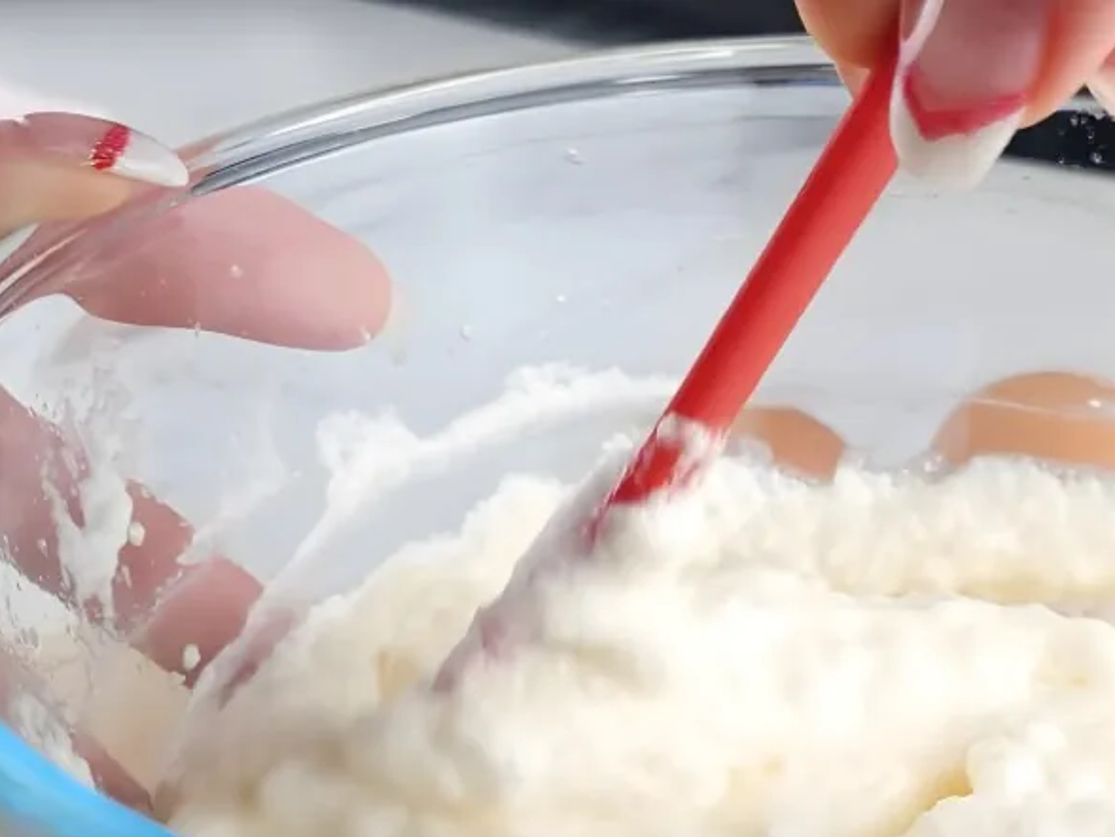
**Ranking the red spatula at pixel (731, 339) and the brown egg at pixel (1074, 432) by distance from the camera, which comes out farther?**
The more distant is the brown egg.

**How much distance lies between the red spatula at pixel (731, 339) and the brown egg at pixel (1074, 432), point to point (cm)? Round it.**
About 13 cm.

